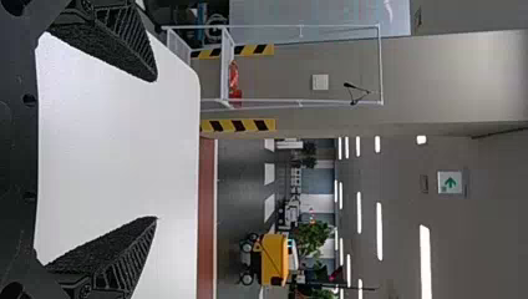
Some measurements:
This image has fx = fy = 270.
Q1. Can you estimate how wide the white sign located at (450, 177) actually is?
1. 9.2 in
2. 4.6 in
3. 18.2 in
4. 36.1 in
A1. 1

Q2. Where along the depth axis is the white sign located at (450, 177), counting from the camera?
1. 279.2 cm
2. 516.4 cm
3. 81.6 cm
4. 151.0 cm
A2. 1

